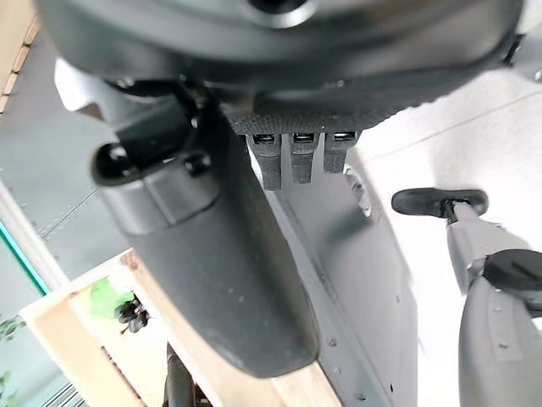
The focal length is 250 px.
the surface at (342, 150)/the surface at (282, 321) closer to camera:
surface at (282, 321)
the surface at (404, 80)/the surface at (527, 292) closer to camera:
surface at (404, 80)
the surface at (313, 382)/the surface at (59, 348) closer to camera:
surface at (313, 382)
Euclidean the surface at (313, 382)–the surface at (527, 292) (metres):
0.252
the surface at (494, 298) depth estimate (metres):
0.271
